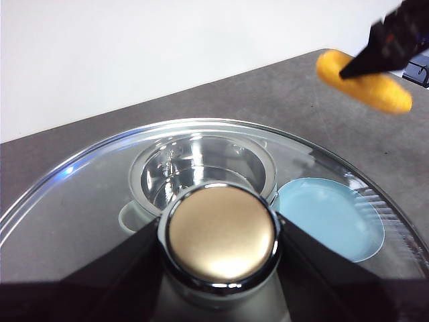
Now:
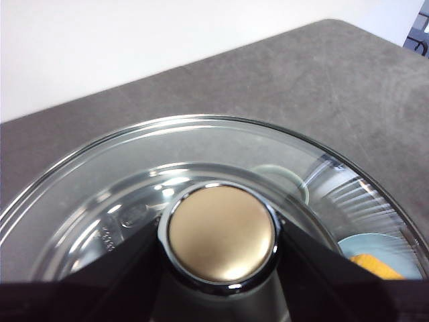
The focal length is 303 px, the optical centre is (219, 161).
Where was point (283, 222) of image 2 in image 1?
on the gripper
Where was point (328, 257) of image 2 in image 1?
on the gripper
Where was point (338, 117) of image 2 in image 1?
[316, 115]
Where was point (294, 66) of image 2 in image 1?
[290, 82]
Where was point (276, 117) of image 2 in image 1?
[271, 114]
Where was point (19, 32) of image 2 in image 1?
[110, 60]
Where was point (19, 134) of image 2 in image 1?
[104, 123]
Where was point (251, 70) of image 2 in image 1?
[258, 85]
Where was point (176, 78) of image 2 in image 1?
[204, 90]
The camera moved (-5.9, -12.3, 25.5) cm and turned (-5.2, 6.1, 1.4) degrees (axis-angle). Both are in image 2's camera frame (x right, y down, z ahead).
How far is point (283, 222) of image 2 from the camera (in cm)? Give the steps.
In image 1: it moves with the camera, so can't triangulate
Estimated depth ≈ 11.7 cm
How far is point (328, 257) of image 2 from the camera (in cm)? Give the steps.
In image 1: it moves with the camera, so can't triangulate
Estimated depth ≈ 9.1 cm
